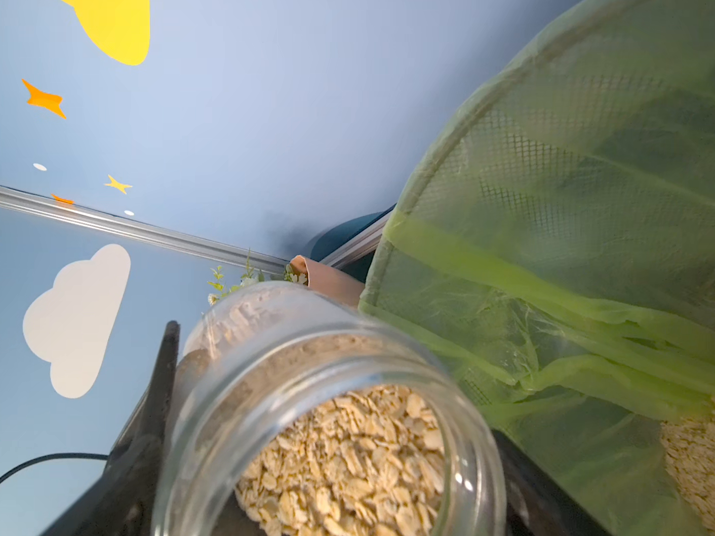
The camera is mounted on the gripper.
Okay, point (x=413, y=184) versus point (x=436, y=33): which one's closer to the camera? point (x=413, y=184)
Tell me the distance from the viewpoint to point (x=386, y=162). Report lengths in centimeters. Number only. 52.1
What's the camera's distance to point (x=60, y=170), in centimeters? Number only. 53.3
